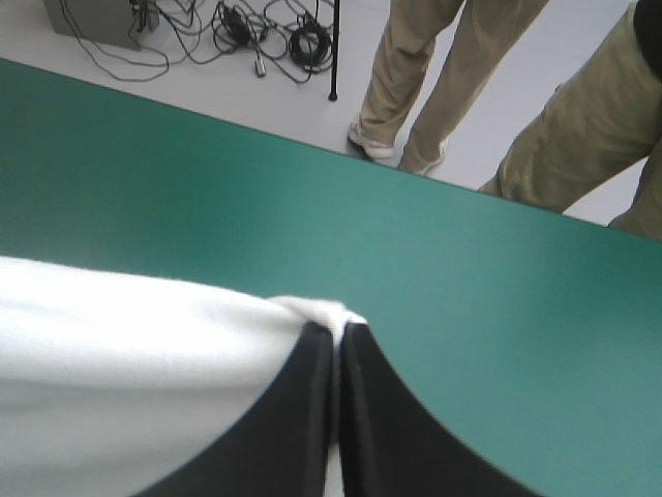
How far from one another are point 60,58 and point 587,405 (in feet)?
6.338

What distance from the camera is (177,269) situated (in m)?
0.503

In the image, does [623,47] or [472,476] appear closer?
[472,476]

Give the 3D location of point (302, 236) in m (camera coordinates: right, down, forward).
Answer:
(-0.029, 0.013, 0.541)

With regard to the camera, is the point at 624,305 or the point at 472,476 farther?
the point at 624,305

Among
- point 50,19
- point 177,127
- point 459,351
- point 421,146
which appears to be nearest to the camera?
point 459,351

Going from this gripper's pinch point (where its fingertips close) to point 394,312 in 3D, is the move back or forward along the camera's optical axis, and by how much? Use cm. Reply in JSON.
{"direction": "forward", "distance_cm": 37.7}

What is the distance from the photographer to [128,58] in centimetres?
182.9

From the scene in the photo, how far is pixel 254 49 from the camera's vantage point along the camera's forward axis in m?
1.919

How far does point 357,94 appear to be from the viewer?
1.838 metres

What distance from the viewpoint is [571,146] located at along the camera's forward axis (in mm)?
783

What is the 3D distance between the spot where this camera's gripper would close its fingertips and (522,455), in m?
0.382

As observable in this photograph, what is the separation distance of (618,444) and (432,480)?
18.64 inches

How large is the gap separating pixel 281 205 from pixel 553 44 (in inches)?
76.91

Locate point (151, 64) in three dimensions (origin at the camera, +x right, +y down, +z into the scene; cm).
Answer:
(-63.0, -56.6, 182.2)

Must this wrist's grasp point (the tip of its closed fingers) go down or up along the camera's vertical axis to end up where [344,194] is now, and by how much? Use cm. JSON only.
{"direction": "up", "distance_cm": 6.7}

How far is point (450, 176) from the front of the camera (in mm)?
1632

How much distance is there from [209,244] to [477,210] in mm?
301

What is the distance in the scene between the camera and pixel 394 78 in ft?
4.089

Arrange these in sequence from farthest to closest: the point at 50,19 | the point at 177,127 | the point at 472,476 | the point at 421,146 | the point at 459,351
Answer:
1. the point at 50,19
2. the point at 421,146
3. the point at 177,127
4. the point at 459,351
5. the point at 472,476

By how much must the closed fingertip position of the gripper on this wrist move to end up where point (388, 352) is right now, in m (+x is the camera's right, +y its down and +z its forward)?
(0.053, 0.086, 0.350)

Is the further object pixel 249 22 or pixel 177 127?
pixel 249 22

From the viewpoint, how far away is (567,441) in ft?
1.441

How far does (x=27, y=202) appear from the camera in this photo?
53.1 cm

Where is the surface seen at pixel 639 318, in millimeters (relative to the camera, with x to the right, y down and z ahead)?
(313, 95, 520)

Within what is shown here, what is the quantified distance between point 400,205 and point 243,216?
0.580 feet

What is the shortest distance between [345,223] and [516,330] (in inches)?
7.99
